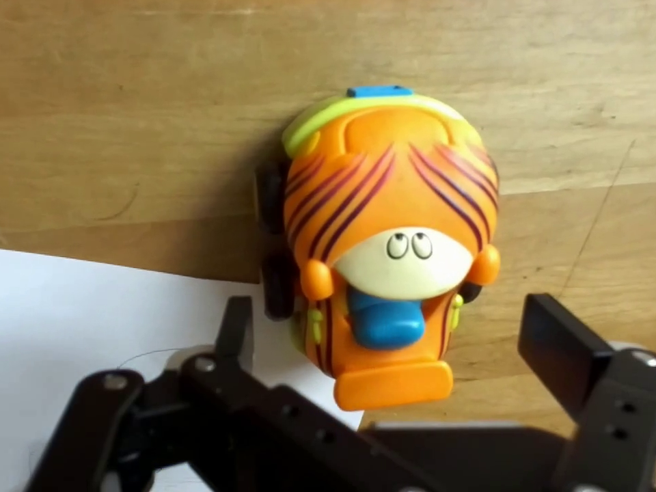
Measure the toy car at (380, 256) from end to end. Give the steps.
Real size ~ 11.8 cm
Edge pixels: (371, 86), (389, 405)
Size in pixels = sqrt((389 - 371)**2 + (405 - 86)**2) = 320 px
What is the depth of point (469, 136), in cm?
17.0
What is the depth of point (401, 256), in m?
0.160
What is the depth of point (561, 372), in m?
0.136
